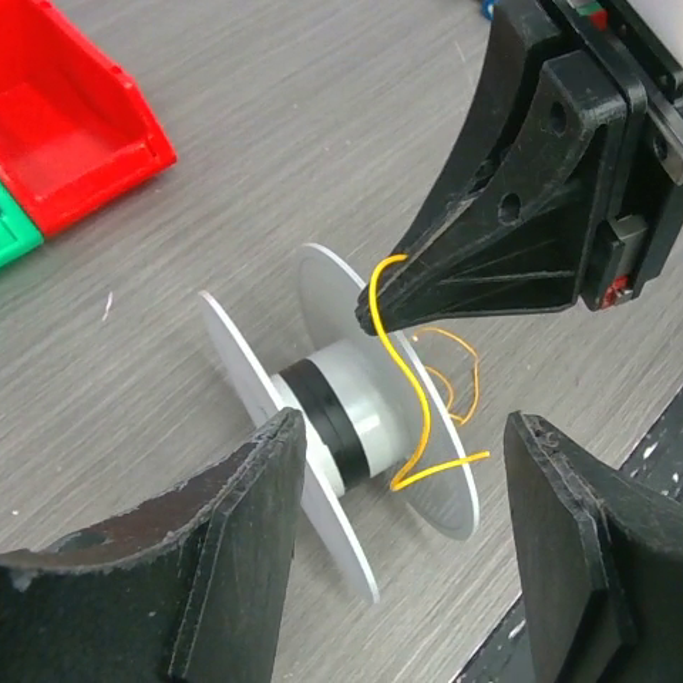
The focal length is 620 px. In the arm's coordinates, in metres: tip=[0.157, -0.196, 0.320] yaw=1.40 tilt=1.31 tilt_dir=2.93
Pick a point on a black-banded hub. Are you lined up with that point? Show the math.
Black-banded hub: pixel (339, 416)
Where the gripper would land, going straight down: (350, 555)
Offset right in the picture ≈ -0.015 m
Offset up in the picture ≈ 0.055 m
Picture right, in the arm's axes = (cos(yaw), sin(yaw)) = (cos(1.40), sin(1.40)) = (0.170, 0.985)
Picture up, in the arm's axes = (-sin(yaw), cos(yaw)) = (-0.985, 0.170)
Move = offset right * picture right + offset up * picture up = -0.015 * (0.170, 0.985) + 0.055 * (-0.985, 0.170) = (-0.057, -0.005) m
Goal = tip + move = (0.157, -0.196) + (-0.057, -0.005) = (0.100, -0.201) m
Length of the move = sqrt((-0.057)^2 + (-0.005)^2) = 0.057 m
Lined up (within 0.02 m)? 0.057 >= 0.02, so no
